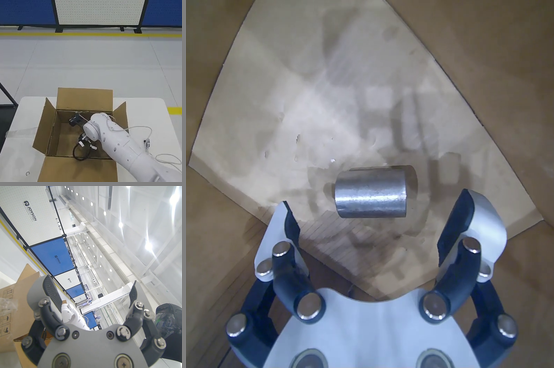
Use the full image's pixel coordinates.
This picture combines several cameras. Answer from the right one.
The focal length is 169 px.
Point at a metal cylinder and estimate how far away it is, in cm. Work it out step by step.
Position in the image: (371, 196)
Edge pixels: (334, 193), (406, 192)
Apparent span = √((406 - 334)² + (193 - 192)²) = 72 px
Real span ≈ 5.4 cm
Depth = focal length × real span / apparent span = 169 × 5.4 / 72 = 12.7 cm
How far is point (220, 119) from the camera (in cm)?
13.8
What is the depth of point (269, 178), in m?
0.16
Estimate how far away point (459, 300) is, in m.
0.06
